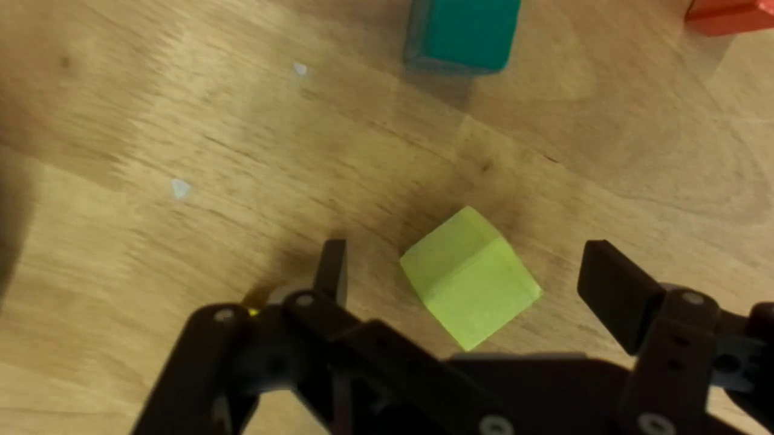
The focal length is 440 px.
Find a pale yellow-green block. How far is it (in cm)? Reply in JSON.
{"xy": [478, 286], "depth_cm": 14.3}
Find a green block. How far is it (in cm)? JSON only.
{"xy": [471, 32], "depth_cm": 11.9}
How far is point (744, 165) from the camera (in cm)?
18.0
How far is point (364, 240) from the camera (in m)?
0.167
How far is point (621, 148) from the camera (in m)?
0.171
